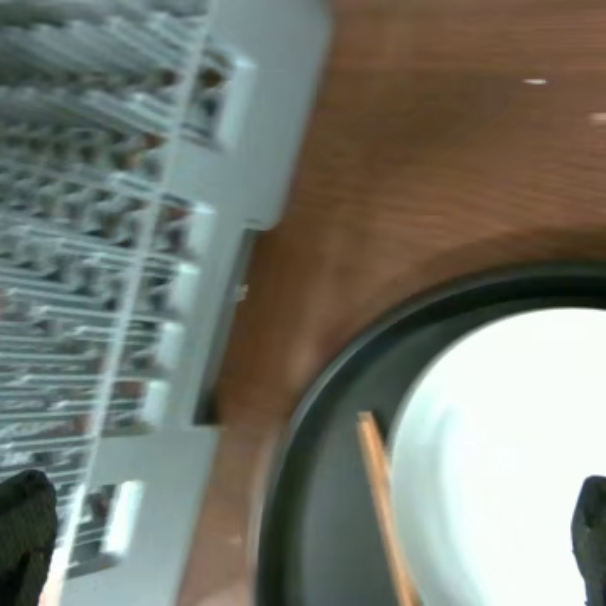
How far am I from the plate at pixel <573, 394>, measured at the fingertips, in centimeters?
About 21.8cm straight-line.
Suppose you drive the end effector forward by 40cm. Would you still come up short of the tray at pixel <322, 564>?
nope
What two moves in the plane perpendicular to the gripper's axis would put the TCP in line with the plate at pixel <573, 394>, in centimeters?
Move the gripper 12.8cm right and 8.3cm down.
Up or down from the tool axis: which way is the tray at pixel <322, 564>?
Shift down.
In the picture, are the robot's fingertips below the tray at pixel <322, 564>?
Nope.
